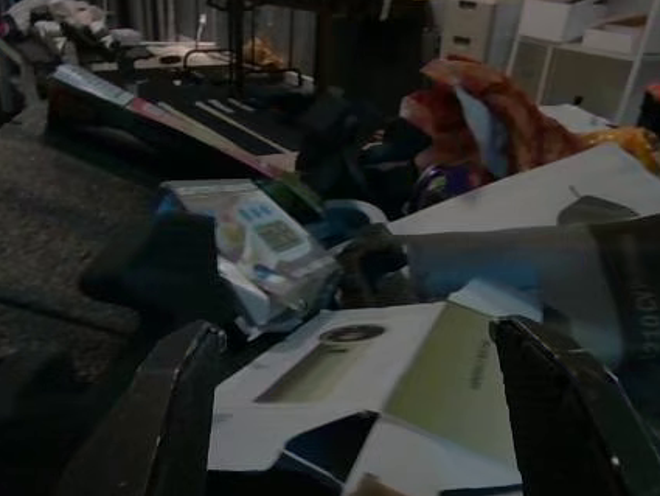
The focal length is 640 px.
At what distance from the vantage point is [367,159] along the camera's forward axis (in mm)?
426

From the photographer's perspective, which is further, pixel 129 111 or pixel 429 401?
pixel 129 111

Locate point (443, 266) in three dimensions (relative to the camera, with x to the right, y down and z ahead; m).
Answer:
(0.053, 0.008, 0.297)

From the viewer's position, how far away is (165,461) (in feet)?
0.245

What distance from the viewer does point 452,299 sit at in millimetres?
267

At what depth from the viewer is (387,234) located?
322 millimetres

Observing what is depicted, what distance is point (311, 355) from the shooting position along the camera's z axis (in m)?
0.217

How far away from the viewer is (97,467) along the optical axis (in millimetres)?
71

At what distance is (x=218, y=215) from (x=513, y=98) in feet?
0.857

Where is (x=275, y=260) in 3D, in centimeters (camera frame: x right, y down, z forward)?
(-2.3, 0.5, 26.2)

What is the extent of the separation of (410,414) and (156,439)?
0.105m

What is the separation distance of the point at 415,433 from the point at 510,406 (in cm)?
5.6

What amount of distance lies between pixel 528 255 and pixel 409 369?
0.355 feet

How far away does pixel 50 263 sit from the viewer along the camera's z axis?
210mm

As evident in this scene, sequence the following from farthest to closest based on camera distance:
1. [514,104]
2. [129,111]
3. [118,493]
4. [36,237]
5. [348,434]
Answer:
[514,104] → [129,111] → [36,237] → [348,434] → [118,493]

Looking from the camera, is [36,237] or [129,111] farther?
[129,111]

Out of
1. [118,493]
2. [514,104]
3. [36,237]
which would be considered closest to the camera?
[118,493]

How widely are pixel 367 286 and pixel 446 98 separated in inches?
9.05

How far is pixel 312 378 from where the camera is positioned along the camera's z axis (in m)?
0.193

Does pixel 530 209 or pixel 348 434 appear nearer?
pixel 348 434

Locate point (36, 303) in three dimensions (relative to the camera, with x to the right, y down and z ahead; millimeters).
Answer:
(-89, 17, 189)

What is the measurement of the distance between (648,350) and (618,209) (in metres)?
0.121

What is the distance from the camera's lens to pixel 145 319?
0.533ft
